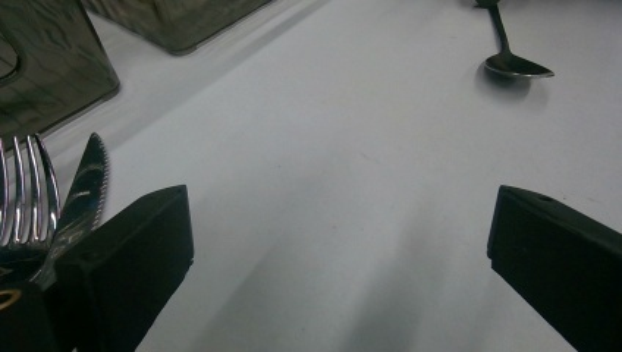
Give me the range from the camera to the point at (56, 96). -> 14.8 cm
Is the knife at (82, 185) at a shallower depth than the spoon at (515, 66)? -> yes
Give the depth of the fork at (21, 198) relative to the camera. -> 13.3 cm
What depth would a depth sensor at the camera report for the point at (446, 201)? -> 14.7 cm
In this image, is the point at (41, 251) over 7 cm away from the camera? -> yes
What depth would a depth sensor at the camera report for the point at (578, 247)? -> 6.3 cm
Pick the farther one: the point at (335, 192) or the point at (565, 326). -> the point at (335, 192)
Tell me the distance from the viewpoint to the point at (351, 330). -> 11.3 cm
